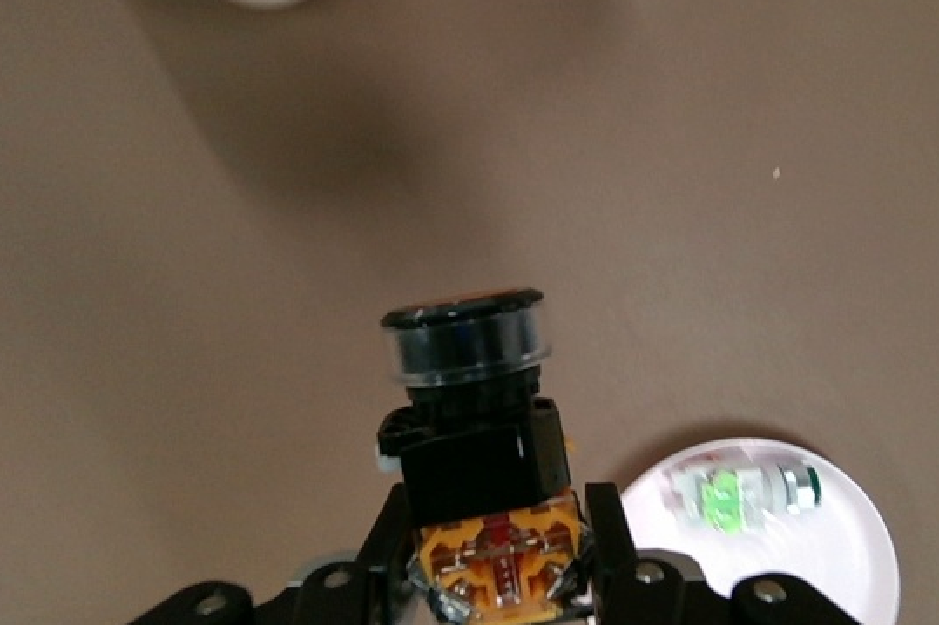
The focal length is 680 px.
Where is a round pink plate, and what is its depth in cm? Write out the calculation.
Location: (823, 568)
Endpoints: (631, 484), (897, 559)
Apparent size = √((897 - 631)² + (559 - 484)²) = 276 px
Actual size ≈ 16.4 cm
Depth = focal length · actual size / apparent size = 680 · 16.4 / 276 = 40.4 cm
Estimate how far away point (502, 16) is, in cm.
38.7
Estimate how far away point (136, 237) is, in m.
0.39
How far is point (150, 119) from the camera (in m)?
0.39
